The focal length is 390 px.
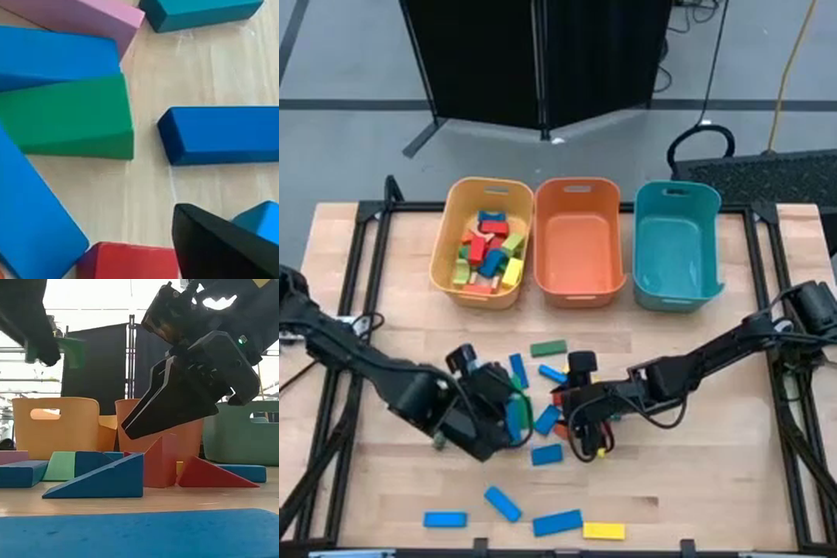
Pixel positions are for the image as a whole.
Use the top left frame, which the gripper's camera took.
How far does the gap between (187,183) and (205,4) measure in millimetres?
108

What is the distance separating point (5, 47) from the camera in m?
0.166

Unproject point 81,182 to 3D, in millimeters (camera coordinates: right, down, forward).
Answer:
(-24, 18, 165)

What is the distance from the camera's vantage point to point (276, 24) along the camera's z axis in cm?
27.4

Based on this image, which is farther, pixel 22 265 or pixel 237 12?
pixel 237 12

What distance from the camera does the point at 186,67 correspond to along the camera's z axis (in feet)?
0.735

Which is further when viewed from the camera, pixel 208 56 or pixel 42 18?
pixel 208 56

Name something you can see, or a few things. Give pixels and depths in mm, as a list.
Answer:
- pink bar [66,2]: 183 mm
- green wedge [67,118]: 161 mm

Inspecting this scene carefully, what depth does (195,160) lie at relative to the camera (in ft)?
0.617

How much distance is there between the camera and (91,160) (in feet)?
0.564

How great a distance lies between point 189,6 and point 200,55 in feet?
0.089

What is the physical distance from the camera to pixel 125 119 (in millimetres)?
162

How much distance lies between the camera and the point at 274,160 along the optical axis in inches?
8.28

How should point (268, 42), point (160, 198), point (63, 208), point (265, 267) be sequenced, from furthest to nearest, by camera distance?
point (268, 42) → point (160, 198) → point (63, 208) → point (265, 267)

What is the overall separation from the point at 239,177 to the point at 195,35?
0.291ft

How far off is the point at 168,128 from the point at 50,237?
0.254ft

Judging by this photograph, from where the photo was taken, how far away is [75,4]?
0.184 metres

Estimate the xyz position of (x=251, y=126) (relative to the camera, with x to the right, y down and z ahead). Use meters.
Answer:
(0.050, -0.006, 0.199)
